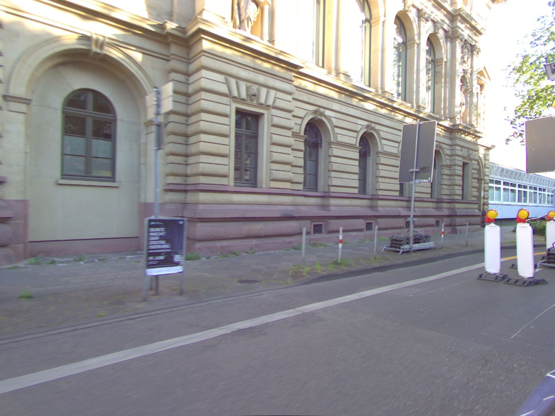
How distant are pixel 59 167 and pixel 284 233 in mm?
6186

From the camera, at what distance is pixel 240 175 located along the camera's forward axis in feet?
33.8

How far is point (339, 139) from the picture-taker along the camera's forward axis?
12.9 meters

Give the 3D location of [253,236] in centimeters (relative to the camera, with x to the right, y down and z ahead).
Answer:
(-68, 80, 998)

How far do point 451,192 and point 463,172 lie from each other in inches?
55.4

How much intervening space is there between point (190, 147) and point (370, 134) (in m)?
8.43

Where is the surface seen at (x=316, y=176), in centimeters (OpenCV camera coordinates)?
(148, -115, 1310)

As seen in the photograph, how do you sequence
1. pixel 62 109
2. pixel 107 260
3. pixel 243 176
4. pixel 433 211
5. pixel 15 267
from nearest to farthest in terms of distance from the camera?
pixel 15 267
pixel 107 260
pixel 62 109
pixel 243 176
pixel 433 211

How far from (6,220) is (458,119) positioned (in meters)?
20.2

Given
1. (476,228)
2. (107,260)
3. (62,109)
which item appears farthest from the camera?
(476,228)

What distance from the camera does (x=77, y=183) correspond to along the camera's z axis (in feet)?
28.3

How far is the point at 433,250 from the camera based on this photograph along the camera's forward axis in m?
11.5

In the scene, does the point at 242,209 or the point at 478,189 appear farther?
the point at 478,189

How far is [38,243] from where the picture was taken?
812cm

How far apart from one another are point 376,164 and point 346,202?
283cm

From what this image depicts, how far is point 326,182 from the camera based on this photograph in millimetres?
12945

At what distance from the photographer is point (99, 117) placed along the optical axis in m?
9.01

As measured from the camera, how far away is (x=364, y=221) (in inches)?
540

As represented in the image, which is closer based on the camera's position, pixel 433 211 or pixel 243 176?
pixel 243 176

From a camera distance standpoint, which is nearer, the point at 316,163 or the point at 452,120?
the point at 316,163

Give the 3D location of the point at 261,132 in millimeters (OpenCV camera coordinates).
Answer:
(-481, -2224, 10463)

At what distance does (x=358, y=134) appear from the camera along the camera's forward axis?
44.7 ft

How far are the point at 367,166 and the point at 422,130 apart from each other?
11.8 feet
